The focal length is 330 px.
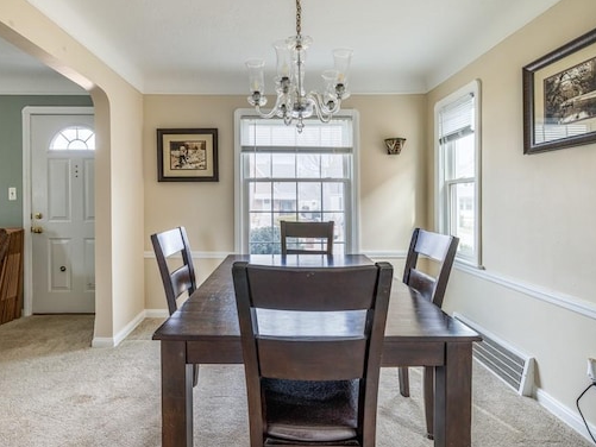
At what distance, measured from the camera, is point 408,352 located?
1108 mm

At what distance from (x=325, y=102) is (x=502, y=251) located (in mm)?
1604

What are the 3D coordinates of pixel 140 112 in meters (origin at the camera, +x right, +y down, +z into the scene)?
(-1.57, -1.11, 3.19)

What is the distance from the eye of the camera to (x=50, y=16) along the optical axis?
1.87 metres

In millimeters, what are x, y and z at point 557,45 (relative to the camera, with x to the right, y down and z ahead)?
(1399, -969, 1869)

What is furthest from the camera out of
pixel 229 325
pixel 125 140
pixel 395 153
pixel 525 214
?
pixel 395 153

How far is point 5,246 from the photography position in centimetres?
289

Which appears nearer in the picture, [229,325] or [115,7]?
[229,325]

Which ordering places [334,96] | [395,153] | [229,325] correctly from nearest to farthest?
[229,325] < [334,96] < [395,153]

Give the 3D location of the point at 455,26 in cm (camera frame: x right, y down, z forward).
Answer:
(109, -138, 236)

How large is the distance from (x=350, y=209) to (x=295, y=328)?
7.81 ft

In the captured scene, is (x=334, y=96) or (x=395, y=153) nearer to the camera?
(x=334, y=96)

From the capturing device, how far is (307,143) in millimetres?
3380

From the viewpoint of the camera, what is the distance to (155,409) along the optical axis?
1862 mm

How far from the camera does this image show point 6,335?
2776 mm

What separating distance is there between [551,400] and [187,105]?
356 centimetres

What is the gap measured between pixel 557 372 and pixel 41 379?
3.10m

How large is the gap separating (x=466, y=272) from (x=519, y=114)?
1.23 metres

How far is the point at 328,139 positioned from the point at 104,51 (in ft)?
6.91

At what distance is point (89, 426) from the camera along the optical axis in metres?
1.70

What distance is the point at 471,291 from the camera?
8.85ft

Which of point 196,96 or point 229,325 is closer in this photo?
point 229,325

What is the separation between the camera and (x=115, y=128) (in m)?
2.67
